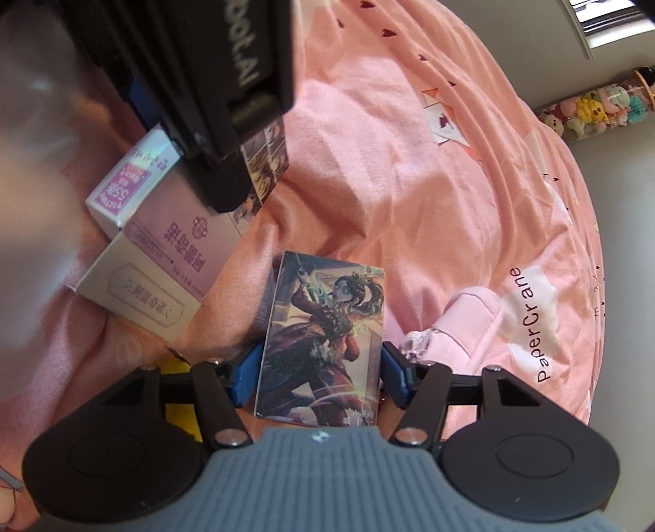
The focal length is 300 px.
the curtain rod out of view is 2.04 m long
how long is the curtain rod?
2.04 m

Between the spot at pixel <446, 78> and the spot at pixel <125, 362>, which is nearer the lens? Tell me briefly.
The spot at pixel <125, 362> is closest.

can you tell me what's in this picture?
a black gripper with blue-tipped jaws is around an illustrated card on pink printed fabric, with a pink and white box, a small pink item and a clear container of colorful plush-looking things nearby.

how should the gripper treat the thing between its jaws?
hold it gently by its side edges so it doesn't bend or get scratched.

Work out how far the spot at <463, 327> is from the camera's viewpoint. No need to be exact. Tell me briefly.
It's 16 centimetres away.

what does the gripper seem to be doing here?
it seems to be picking up or setting down a flat illustrated card.

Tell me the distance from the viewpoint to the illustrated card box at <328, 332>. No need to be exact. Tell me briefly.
Estimated at 14 centimetres.

